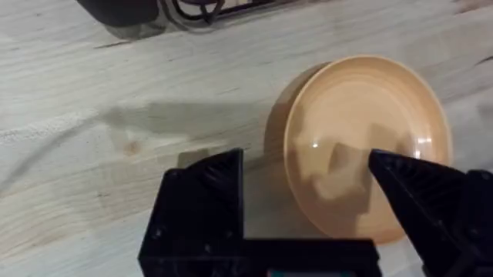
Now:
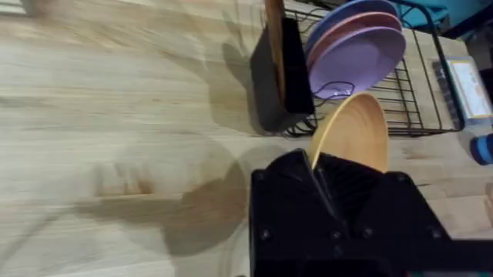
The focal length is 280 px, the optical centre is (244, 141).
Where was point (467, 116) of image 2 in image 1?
out of view
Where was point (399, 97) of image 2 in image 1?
out of view
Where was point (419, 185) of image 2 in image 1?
[487, 60]
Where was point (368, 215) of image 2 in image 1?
on the gripper
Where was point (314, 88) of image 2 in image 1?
out of view
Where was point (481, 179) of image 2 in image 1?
out of view
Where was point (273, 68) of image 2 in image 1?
out of view
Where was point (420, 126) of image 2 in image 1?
out of view
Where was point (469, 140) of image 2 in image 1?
out of view
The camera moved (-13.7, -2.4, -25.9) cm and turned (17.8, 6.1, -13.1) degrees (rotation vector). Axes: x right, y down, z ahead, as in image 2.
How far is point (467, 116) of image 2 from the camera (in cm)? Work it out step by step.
Match in image 1: out of view, so can't triangulate
Depth by eye ≈ 69.3 cm
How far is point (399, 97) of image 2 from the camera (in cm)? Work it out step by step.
Match in image 1: out of view, so can't triangulate
Depth by eye ≈ 67.0 cm
